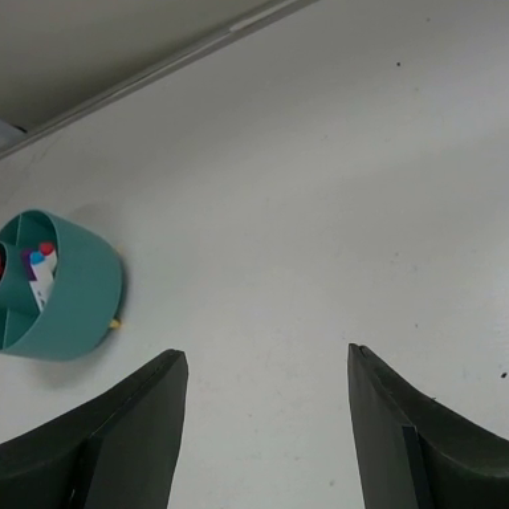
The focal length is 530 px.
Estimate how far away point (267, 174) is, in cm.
50.0
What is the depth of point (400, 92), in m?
0.442
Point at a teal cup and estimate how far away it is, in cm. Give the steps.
Location: (80, 310)
Edge pixels: (27, 356), (72, 223)
Size in pixels = sqrt((72 - 27)^2 + (356 - 223)^2) = 140 px
Actual size ≈ 13.5 cm
Depth = focal length * actual size / size in pixels = 530 * 13.5 / 140 = 51.1 cm
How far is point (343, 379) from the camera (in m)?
0.400
